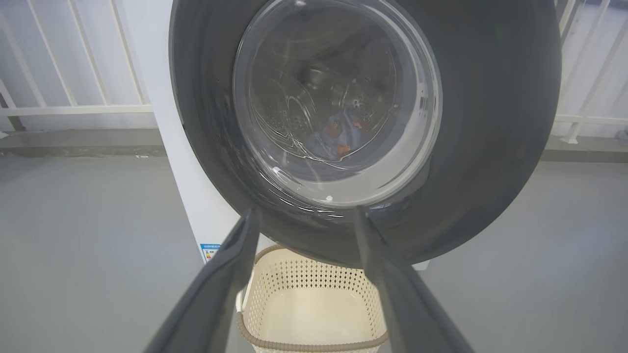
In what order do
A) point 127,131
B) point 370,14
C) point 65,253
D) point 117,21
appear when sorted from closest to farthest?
point 370,14
point 65,253
point 117,21
point 127,131

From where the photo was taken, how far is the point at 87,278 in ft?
1.923

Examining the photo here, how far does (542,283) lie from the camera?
1.969 feet

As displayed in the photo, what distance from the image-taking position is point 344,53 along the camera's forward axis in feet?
1.260

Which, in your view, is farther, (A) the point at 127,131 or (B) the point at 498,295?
(A) the point at 127,131

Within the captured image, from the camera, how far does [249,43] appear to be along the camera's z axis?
1.160 ft

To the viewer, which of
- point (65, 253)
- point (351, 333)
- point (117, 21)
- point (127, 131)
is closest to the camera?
point (351, 333)

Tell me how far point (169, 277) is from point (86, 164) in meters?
0.836

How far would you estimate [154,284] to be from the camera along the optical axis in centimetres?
58.6

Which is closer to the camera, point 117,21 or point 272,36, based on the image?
point 272,36

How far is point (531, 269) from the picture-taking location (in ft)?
2.093

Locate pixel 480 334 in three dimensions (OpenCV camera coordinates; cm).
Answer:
(35.2, 34.7, 48.7)

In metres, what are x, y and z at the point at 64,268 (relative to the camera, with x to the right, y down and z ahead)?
(-0.668, 0.261, 0.601)

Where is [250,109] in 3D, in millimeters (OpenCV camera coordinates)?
(-107, -105, 408)

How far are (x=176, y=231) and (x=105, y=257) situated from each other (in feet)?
0.616

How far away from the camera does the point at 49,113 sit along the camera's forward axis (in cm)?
103.1

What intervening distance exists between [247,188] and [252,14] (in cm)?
26.9

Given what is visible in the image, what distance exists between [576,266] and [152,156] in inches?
63.57

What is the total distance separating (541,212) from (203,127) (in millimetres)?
1179

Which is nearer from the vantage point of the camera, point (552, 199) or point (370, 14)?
point (370, 14)

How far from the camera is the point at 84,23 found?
2.869ft

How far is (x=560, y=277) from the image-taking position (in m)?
0.612

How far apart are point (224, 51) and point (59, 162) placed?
1.261 meters
